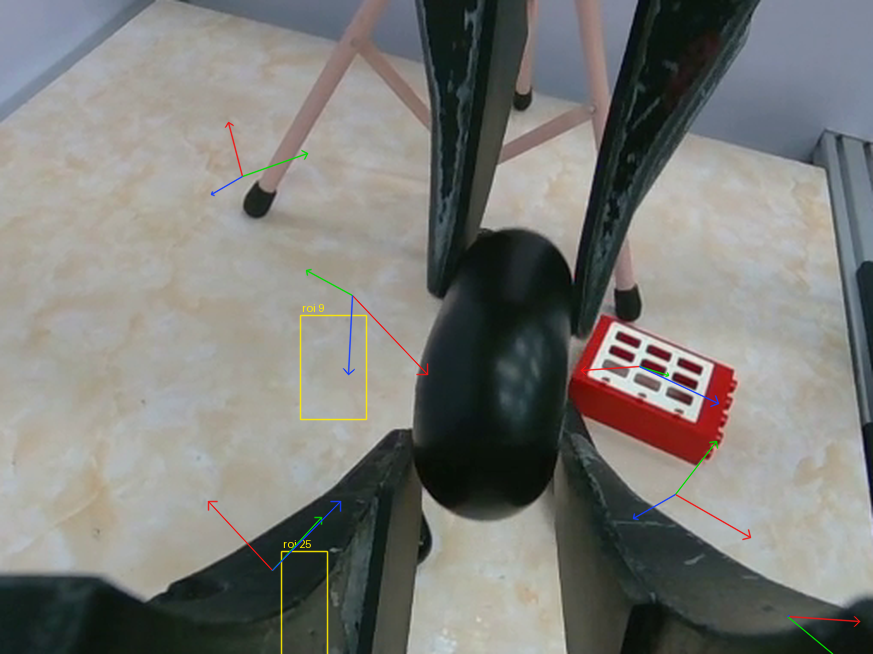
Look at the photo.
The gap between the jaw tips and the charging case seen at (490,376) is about 3.1 centimeters.
